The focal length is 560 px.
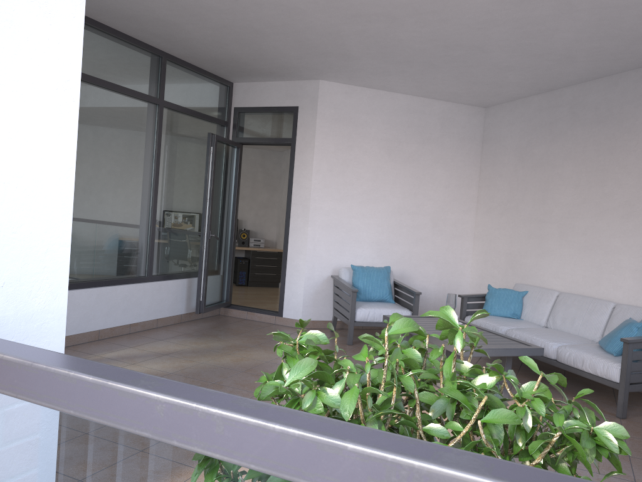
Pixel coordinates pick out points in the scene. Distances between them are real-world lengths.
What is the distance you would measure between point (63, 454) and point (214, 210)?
582 cm

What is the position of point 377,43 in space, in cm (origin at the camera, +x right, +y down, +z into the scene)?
(51, -176, 497)

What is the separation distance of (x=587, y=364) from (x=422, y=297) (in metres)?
2.79

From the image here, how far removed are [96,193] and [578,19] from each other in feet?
14.0

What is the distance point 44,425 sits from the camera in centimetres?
68

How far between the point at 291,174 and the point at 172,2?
8.54 ft

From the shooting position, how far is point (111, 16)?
15.7ft

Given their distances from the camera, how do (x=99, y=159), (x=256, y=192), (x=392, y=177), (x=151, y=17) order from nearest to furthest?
(x=151, y=17) → (x=99, y=159) → (x=392, y=177) → (x=256, y=192)

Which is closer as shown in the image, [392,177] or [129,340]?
[129,340]

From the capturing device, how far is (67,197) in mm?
1133

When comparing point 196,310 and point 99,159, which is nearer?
point 99,159

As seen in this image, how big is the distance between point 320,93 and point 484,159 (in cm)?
233

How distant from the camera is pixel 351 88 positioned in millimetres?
6560

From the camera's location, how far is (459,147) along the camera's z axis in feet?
23.3

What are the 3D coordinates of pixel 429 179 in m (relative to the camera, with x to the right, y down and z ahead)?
(1.37, -0.78, 7.00)

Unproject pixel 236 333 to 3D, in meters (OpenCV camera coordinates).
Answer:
(-0.92, 1.00, 6.00)

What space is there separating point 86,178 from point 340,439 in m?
5.06

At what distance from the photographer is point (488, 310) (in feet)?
19.6

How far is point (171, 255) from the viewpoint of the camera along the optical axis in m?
6.17

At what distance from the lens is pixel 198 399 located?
57 cm

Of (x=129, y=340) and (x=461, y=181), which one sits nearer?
(x=129, y=340)

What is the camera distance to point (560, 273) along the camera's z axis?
584 centimetres

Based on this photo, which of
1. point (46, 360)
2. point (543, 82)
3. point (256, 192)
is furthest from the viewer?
point (256, 192)
